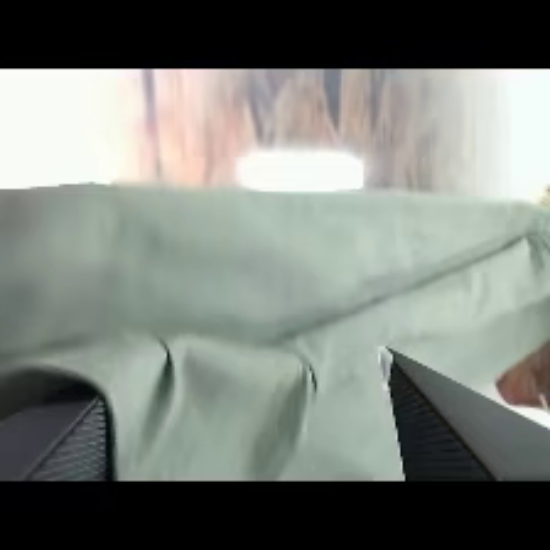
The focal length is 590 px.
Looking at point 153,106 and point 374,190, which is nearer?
point 153,106

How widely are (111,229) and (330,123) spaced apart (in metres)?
0.204

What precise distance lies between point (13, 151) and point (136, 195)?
5.6 cm

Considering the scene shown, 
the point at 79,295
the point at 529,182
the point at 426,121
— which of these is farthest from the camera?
the point at 529,182

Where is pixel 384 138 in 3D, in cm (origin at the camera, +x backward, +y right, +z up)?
(-46.0, 10.0, 11.4)

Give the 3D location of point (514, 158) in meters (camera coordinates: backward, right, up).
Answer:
(-0.653, 0.286, 0.140)

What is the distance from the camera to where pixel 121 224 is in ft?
0.892

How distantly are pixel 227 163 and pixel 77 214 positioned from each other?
0.111 m

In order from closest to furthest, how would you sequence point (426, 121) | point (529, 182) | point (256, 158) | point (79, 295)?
point (79, 295)
point (256, 158)
point (426, 121)
point (529, 182)

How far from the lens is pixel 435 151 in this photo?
1.683ft

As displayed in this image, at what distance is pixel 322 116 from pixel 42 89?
0.203m

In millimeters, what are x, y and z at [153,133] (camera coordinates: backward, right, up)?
(-303, -53, 78)

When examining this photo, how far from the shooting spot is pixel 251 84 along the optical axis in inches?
14.00

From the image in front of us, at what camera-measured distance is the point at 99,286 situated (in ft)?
0.868

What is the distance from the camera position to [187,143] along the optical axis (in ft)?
1.048

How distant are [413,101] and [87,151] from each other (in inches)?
12.26

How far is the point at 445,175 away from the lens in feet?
1.733

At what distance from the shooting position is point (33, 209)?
24.3 centimetres

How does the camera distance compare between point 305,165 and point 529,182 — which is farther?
point 529,182

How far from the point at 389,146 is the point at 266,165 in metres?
0.146

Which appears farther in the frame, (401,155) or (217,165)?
(401,155)

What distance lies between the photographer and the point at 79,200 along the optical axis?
257 millimetres

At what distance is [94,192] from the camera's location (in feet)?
0.860
